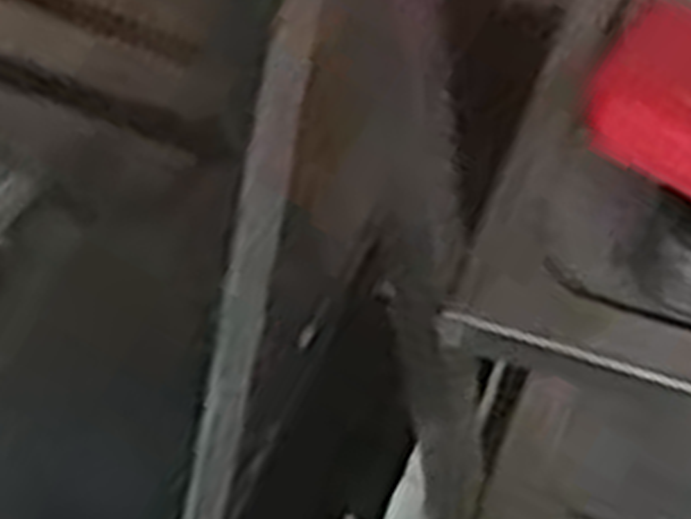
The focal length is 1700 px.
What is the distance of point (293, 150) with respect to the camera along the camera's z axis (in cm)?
90.0

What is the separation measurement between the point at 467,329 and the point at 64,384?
1.844 feet

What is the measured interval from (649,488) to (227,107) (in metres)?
0.423

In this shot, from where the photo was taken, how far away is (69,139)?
1.164 m

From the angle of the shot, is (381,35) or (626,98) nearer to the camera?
(626,98)

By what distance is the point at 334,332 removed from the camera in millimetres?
1057

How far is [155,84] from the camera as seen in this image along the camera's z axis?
118.1cm

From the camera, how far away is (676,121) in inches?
23.81

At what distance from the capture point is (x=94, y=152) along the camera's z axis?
1.162 meters

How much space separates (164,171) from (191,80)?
0.225 feet

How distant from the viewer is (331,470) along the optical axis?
3.428 feet

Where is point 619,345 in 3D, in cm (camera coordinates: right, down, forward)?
(10.8, 3.4, 66.4)

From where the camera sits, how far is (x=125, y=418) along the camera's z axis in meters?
1.184

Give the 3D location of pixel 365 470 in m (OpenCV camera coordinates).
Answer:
(0.013, 0.128, 1.042)

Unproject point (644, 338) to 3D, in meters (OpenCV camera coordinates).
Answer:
(0.117, 0.031, 0.661)

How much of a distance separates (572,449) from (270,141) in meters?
0.228

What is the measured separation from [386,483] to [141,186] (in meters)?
0.275

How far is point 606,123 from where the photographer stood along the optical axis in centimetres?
61.7

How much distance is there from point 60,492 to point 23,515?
0.027m
